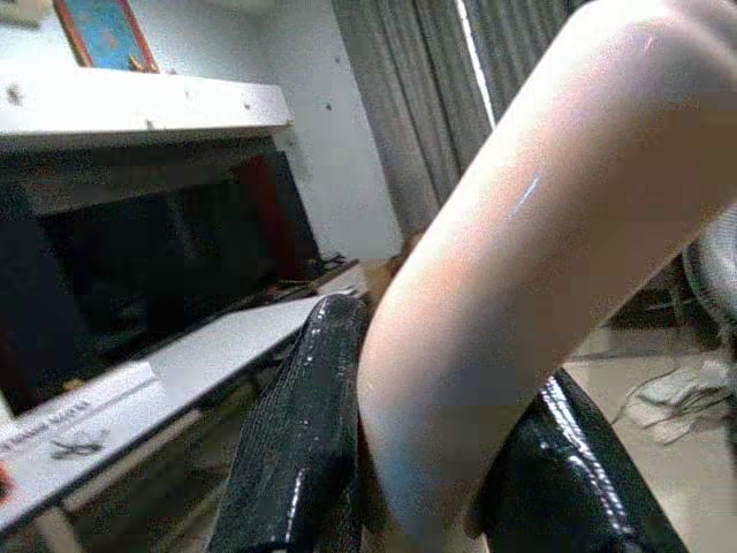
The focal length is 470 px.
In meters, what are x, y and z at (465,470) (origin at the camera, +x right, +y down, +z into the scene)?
(0.013, 0.027, 0.062)

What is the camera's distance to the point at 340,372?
0.208 ft

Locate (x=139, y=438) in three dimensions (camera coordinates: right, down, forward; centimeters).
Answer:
(-44.3, 32.3, 89.3)

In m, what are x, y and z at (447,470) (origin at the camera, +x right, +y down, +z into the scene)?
(0.010, 0.026, 0.062)

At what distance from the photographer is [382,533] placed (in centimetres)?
6.6

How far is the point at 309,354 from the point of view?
66 millimetres

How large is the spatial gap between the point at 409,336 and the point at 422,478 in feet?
0.063

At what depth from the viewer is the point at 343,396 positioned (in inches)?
2.38

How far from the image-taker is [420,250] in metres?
0.062

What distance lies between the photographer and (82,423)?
104.5cm

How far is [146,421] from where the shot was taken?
962 mm

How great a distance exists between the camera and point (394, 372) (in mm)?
61

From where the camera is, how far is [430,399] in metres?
0.060
